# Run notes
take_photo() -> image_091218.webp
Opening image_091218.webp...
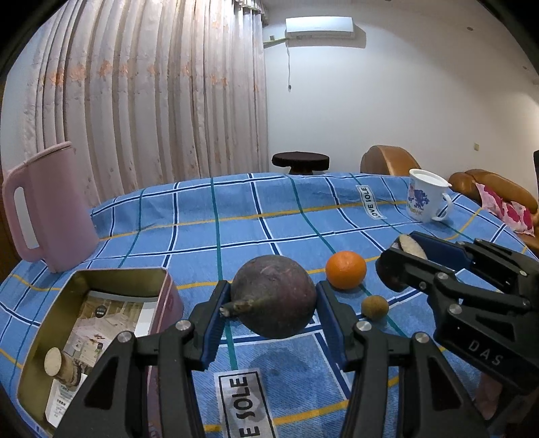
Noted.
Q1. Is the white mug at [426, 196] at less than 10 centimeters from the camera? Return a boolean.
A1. false

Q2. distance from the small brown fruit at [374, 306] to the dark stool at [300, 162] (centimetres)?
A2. 196.7 centimeters

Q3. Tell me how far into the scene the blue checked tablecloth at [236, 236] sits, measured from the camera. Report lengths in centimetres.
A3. 32.1 centimeters

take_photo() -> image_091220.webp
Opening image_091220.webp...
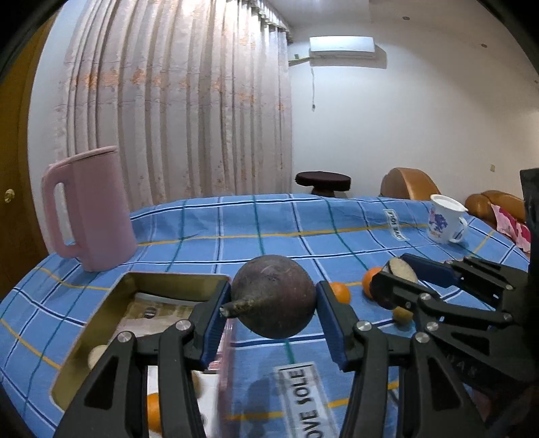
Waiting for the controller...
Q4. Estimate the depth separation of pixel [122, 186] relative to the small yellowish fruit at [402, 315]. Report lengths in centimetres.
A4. 12.7 centimeters

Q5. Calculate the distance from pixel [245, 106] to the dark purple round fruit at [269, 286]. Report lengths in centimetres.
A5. 182.2 centimeters

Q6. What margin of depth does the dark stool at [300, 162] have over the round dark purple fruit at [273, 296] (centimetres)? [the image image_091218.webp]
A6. 187.4 centimeters

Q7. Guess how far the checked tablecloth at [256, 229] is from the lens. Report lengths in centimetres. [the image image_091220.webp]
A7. 41.0 centimeters

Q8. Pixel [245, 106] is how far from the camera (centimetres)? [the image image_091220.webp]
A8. 153.2 centimeters

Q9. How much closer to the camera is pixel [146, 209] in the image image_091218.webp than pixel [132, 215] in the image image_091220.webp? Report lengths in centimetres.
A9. 6.7 centimeters

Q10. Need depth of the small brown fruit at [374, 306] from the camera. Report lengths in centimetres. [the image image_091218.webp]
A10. 17.0 centimeters

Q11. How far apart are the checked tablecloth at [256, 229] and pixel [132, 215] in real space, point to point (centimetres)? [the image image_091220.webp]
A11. 30.9 centimeters

